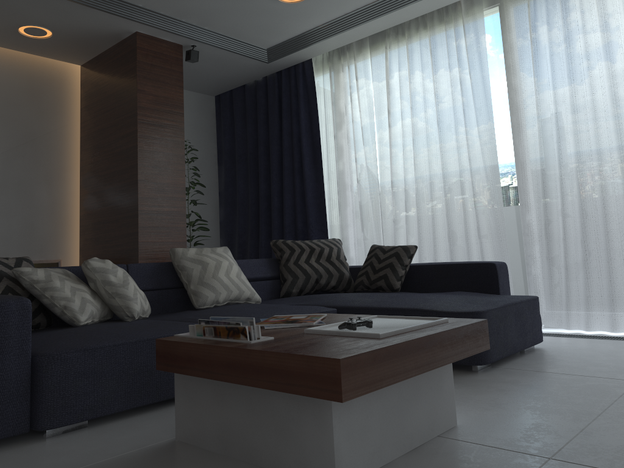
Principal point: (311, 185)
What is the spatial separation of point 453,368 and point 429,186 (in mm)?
2020

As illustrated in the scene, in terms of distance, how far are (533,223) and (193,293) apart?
2.40m

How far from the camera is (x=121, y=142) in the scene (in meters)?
4.57

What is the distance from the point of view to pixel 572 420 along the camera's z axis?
5.90ft

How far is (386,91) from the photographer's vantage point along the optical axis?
15.6 ft

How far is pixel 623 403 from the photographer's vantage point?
6.43 feet

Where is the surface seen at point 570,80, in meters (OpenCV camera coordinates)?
(1.77, -0.72, 3.69)

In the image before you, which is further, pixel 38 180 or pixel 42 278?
pixel 38 180

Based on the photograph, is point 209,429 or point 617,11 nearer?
point 209,429

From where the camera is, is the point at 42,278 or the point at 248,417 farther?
the point at 42,278

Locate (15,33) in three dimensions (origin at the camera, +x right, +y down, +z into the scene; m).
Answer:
(-2.45, -1.26, 4.44)

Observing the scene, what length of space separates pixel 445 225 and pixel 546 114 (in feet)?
3.83

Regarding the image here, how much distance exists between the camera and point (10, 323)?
73.5 inches

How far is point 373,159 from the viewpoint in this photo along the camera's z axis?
488 cm

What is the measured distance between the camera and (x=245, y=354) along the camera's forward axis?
1.49 meters

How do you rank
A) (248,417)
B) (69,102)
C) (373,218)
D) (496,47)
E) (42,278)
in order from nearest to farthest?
1. (248,417)
2. (42,278)
3. (496,47)
4. (373,218)
5. (69,102)

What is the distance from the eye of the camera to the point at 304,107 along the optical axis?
17.8 ft

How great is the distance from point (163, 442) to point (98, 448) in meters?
0.21

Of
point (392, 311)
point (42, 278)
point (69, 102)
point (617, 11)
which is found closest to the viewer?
point (42, 278)

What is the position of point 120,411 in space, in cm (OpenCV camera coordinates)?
(-74, 87, 207)

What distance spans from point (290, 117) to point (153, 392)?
3731 mm

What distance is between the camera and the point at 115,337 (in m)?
2.15

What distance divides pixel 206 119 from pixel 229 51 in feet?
4.55
